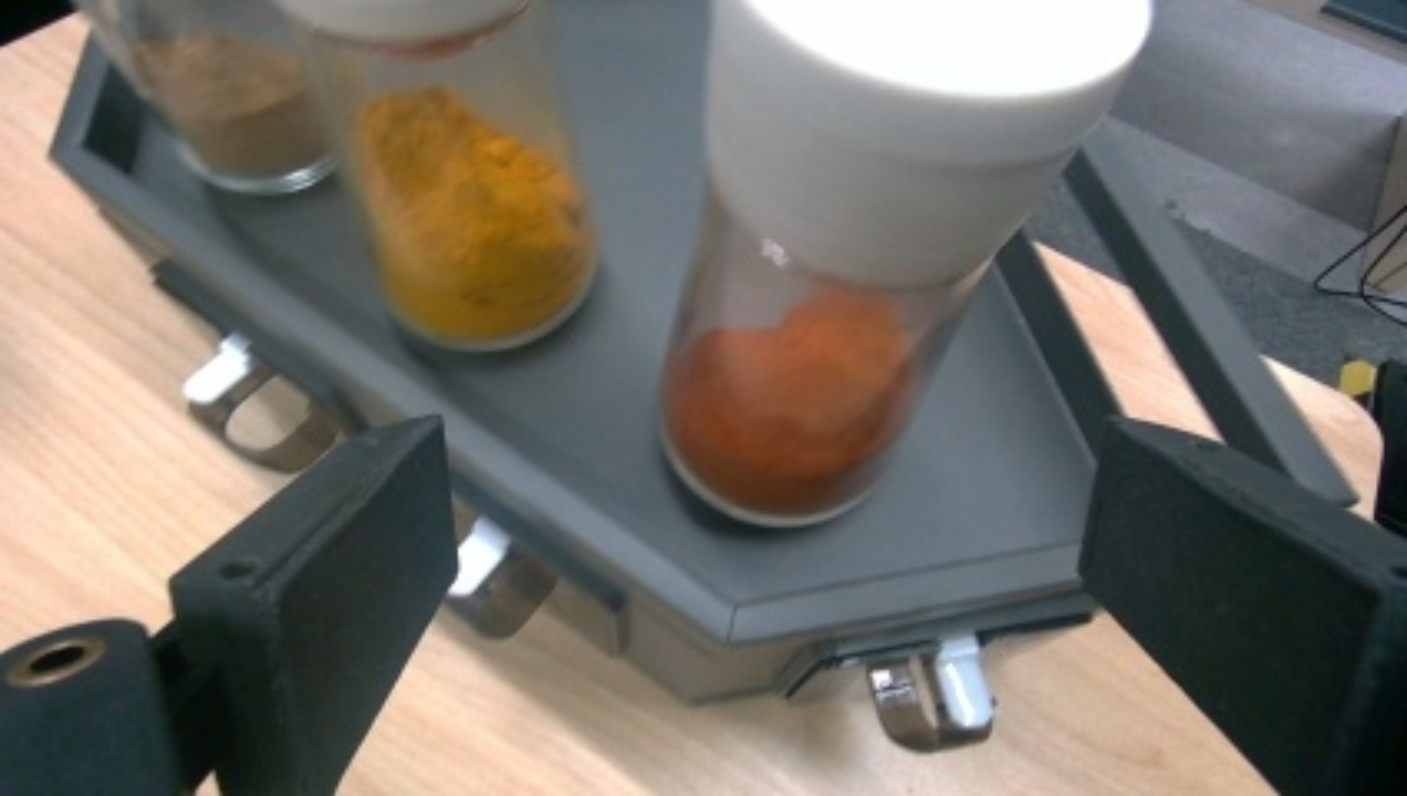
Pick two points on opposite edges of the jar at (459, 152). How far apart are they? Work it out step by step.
Physical size ≈ 5.1 cm
Edge pixels: (351, 190), (561, 117)
Size in the image = sqrt((561 - 351)^2 + (190 - 117)^2) = 222 px
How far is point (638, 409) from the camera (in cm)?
20.4
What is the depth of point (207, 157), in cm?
21.2
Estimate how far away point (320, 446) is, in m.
0.27
